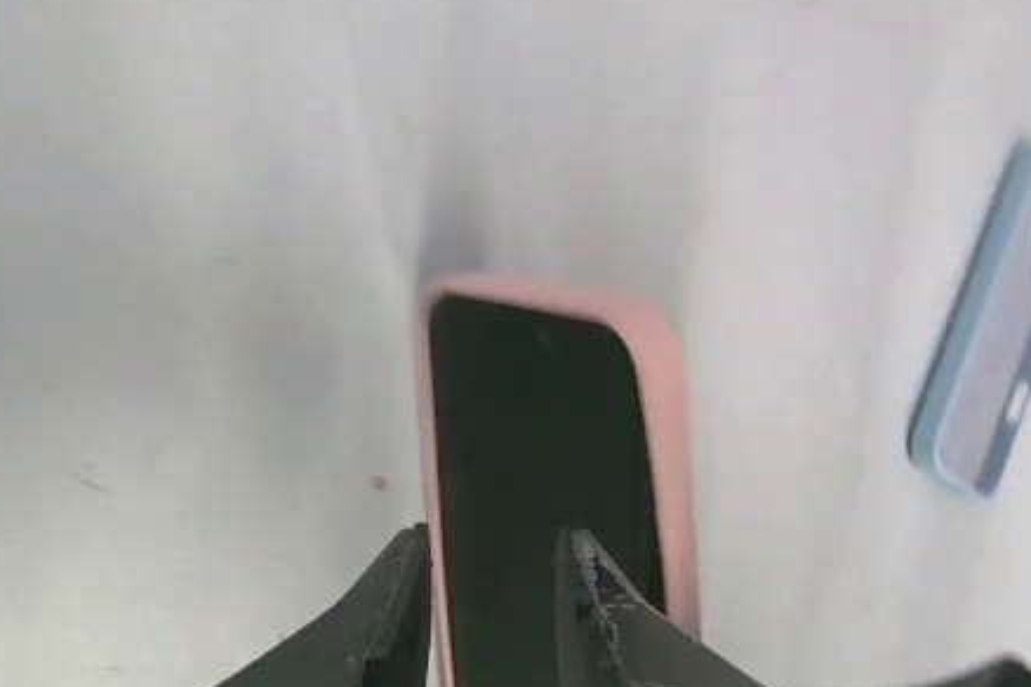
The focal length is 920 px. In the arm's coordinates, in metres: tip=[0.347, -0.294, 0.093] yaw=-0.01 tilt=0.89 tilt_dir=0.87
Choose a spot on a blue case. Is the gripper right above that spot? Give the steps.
Blue case: at (978, 389)
Going straight down, the gripper lands at: (272, 455)
Offset right in the picture ≈ 0.336 m
Offset up in the picture ≈ -0.025 m (measured parallel to the ground, though from here the point appears above the landing spot)
Picture right, in the arm's axes = (cos(yaw), sin(yaw)) = (cos(-0.01), sin(-0.01)) = (1.000, -0.010)
Picture up, in the arm's axes = (-sin(yaw), cos(yaw)) = (0.010, 1.000)
Move = offset right · picture right + offset up · picture up = 0.336 · (1.000, -0.010) + (-0.025) · (0.010, 1.000) = (0.336, -0.028) m
Goal = tip + move = (0.347, -0.294) + (0.336, -0.028) = (0.683, -0.322) m
Length of the move = √(0.336² + (-0.028)²) = 0.337 m
Lined up (within 0.02 m)? 0.337 ≥ 0.02, so no
